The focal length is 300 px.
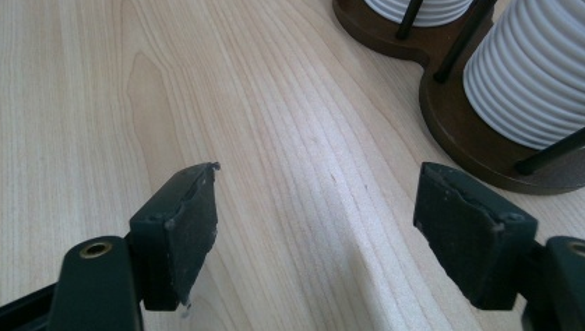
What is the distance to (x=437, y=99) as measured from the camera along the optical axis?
0.168 m

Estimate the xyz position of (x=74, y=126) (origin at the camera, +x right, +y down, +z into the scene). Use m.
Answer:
(-0.126, -0.023, 0.174)

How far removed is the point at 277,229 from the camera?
0.485ft

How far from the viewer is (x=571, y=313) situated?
5.2cm

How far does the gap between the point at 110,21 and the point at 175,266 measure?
214 millimetres

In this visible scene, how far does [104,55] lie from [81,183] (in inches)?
3.61

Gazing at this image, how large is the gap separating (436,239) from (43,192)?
18.5 cm

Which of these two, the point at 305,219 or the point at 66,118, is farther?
the point at 66,118

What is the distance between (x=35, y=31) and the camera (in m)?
0.206

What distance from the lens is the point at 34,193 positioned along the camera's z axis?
156 millimetres

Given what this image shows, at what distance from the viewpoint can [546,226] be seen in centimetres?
14.8

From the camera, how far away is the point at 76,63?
0.194 metres

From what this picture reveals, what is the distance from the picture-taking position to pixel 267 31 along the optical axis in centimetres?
20.6

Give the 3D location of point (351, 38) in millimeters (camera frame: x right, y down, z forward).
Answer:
(39, -85, 203)

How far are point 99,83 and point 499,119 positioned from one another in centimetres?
22.8

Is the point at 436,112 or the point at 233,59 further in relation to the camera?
the point at 233,59

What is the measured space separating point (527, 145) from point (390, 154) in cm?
6.7

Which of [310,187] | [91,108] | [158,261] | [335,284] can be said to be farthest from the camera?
[91,108]

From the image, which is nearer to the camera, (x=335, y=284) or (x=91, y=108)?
(x=335, y=284)

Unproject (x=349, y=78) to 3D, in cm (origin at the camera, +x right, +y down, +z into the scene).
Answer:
(3.5, -5.4, 18.8)

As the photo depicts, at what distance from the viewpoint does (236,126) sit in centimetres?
17.3

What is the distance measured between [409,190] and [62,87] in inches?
8.43

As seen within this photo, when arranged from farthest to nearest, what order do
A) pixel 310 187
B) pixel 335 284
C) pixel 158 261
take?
1. pixel 310 187
2. pixel 335 284
3. pixel 158 261
